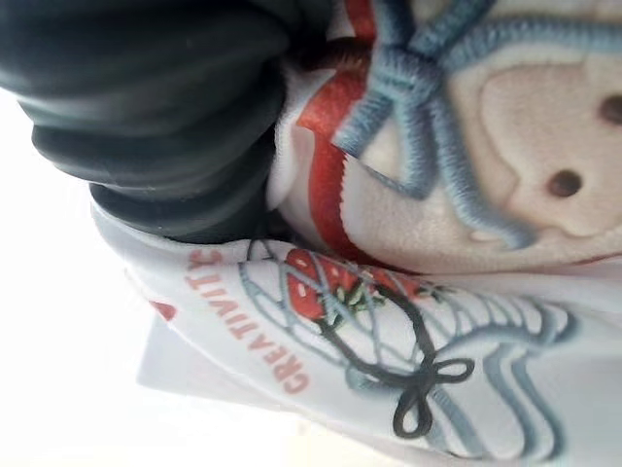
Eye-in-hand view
<question>I'd like the distance from the camera to the spot at pixel (155, 127). Use millimetres.</question>
<answer>The depth is 61 mm.</answer>
<question>Tell me the distance from the viewpoint to the spot at pixel (390, 321). Use millimetres.</question>
<answer>I'd say 69 mm.</answer>
<question>Find the depth of the spot at pixel (334, 89). Use millimetres.</question>
<answer>Roughly 71 mm from the viewpoint.</answer>
<question>Estimate the distance that separates the spot at pixel (390, 321) and the spot at pixel (155, 127). Use millimetres.</question>
<answer>65 mm</answer>
<question>Give me the range from the camera to the spot at pixel (173, 267). Use millimetres.</question>
<answer>67 mm or so.</answer>
